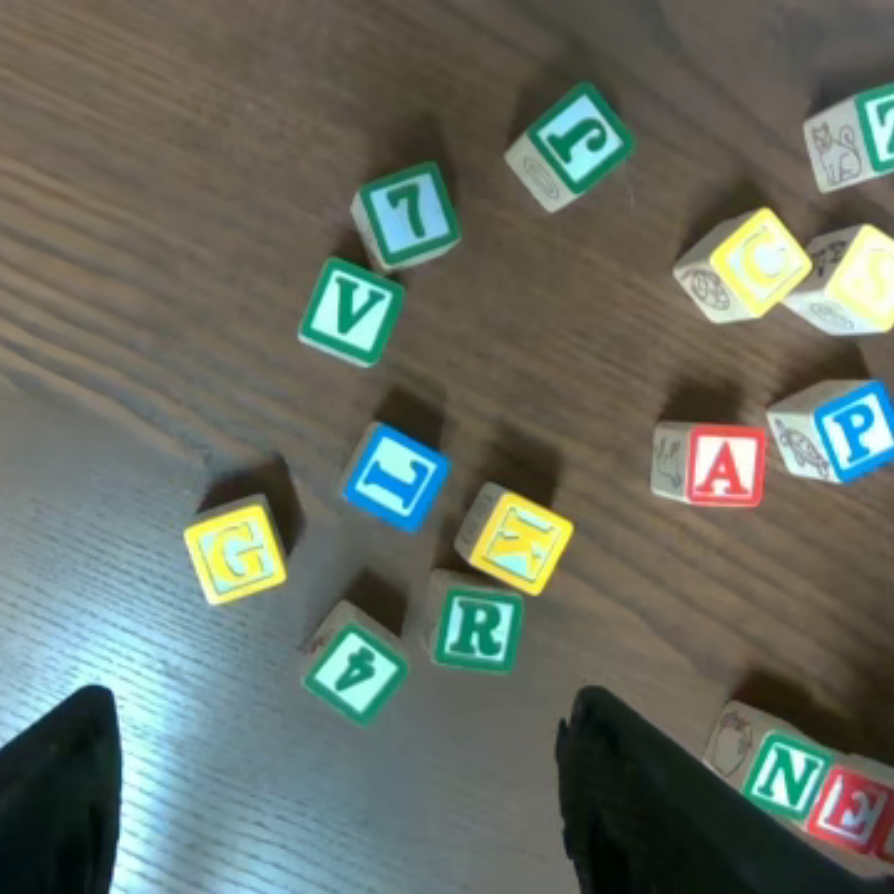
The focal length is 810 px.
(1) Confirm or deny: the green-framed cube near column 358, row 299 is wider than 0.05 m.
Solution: no
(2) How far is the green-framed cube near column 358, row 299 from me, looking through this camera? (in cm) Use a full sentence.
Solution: The green-framed cube near column 358, row 299 has a depth from the camera of 28.6 cm.
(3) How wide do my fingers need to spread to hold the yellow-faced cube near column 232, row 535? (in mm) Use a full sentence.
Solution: In reality, the yellow-faced cube near column 232, row 535 is 30 mm wide.
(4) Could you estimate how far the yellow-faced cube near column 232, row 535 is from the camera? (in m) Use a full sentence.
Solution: The depth of the yellow-faced cube near column 232, row 535 is 0.290 m.
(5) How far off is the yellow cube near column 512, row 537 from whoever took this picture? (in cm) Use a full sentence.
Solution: The distance between the lens and the yellow cube near column 512, row 537 is 29.5 cm.
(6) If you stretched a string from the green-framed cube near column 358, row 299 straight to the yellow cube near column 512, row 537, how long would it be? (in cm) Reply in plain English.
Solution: Straight-line distance, the green-framed cube near column 358, row 299 to the yellow cube near column 512, row 537: 10.3 cm.
